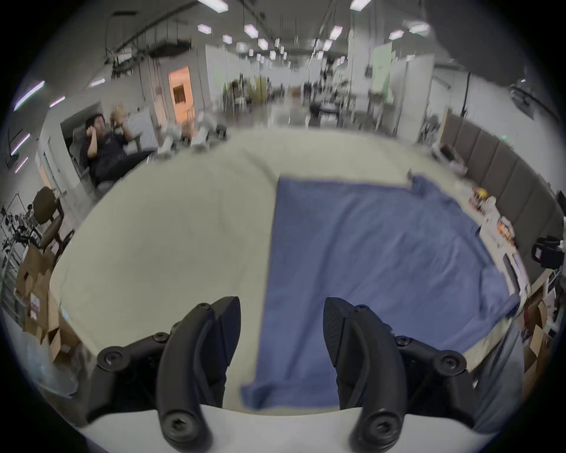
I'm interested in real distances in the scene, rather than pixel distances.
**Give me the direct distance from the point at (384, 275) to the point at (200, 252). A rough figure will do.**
Close to 35 centimetres.

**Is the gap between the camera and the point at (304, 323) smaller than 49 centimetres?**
Yes.

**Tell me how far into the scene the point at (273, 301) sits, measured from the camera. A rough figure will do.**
Around 23 centimetres.

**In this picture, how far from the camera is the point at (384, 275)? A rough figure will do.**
I'd say 26 centimetres.

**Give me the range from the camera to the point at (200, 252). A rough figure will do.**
Roughly 30 centimetres.

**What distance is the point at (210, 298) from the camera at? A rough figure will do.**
The depth is 23 centimetres.

